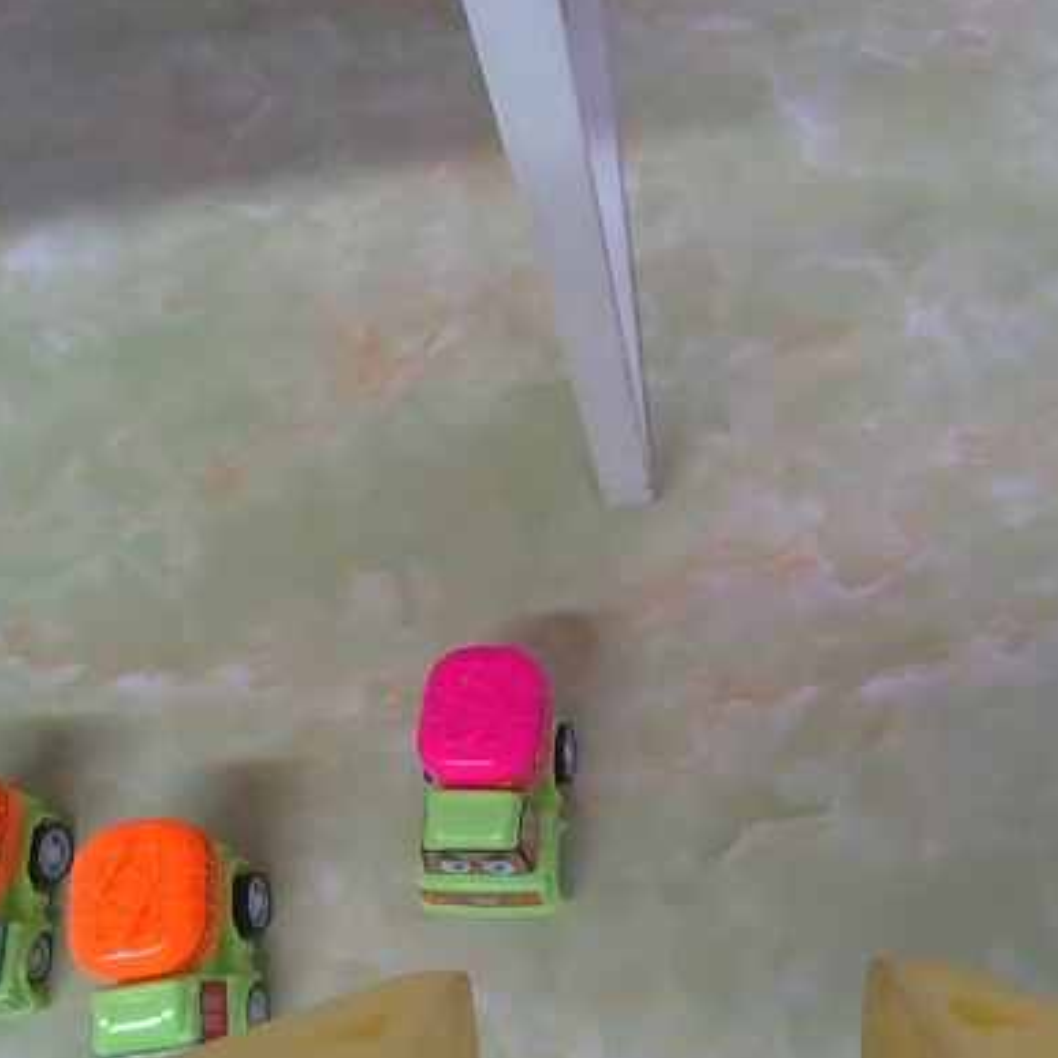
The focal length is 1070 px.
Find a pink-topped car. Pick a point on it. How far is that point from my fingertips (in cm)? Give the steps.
Where the fingertips would meet: pixel (670, 1017), depth ≈ 9.3 cm
Pink-topped car: pixel (490, 777), depth ≈ 20.7 cm
Forward = object depth - fingertip depth = 20.7 - 9.3 = 11.4 cm
Right of the fingertips ≈ -3.3 cm
Down from the fingertips ≈ -0.2 cm
Total distance = √(forward² + right² + down²) = √(11.4² + (-3.3)² + (-0.2)²) = 11.9 cm
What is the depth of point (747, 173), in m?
0.30
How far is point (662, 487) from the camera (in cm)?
26.6
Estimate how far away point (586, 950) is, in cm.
22.3
